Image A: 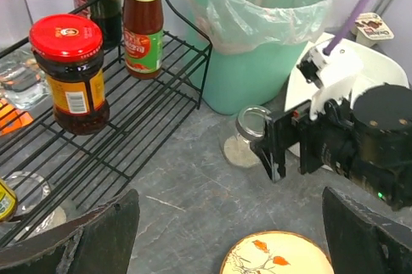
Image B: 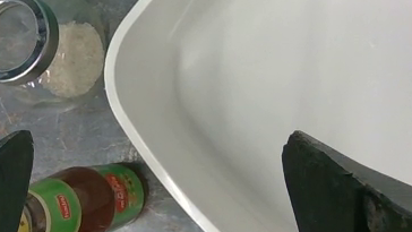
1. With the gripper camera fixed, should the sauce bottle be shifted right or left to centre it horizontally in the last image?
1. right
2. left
1. right
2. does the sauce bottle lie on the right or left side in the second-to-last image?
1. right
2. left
2. left
